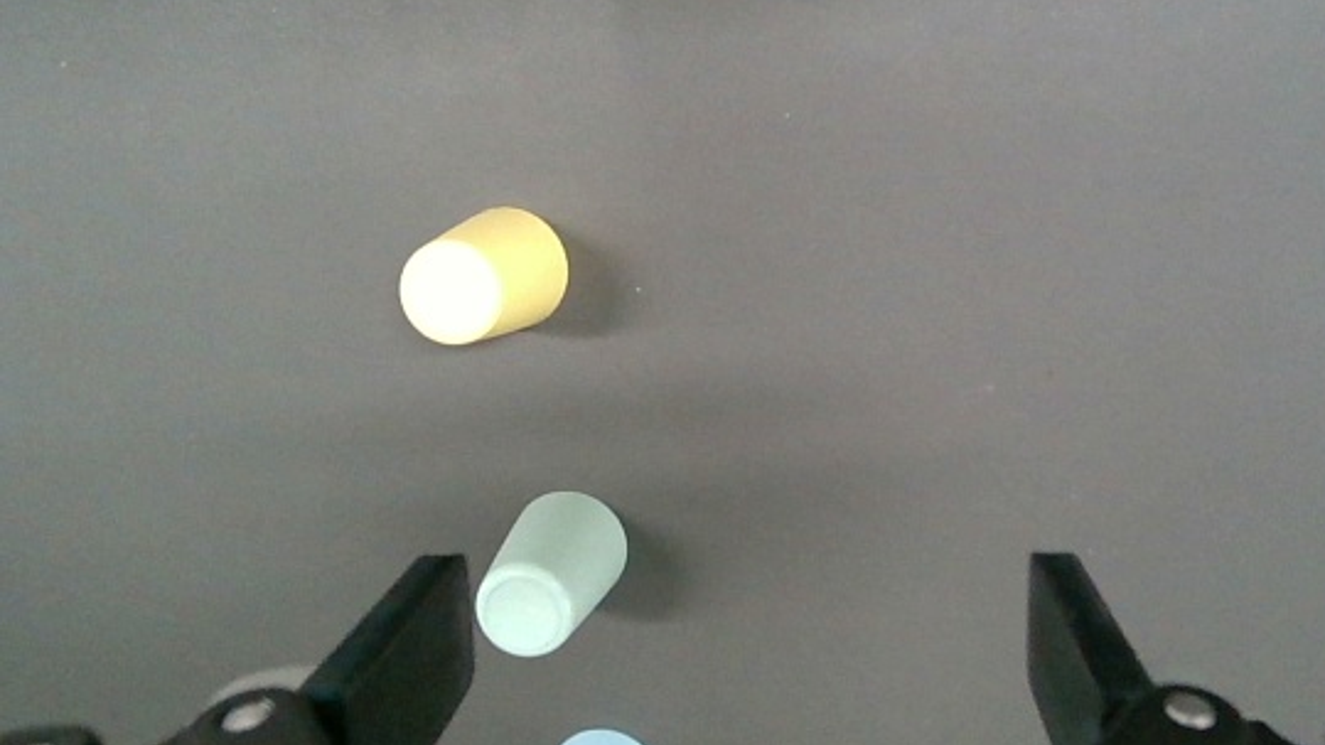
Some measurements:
| gripper opening for the green cup at [551, 574] | 66 mm. |
| length of the green cup at [551, 574] | 106 mm. |
| distance from camera to the green cup at [551, 574] | 525 mm. |
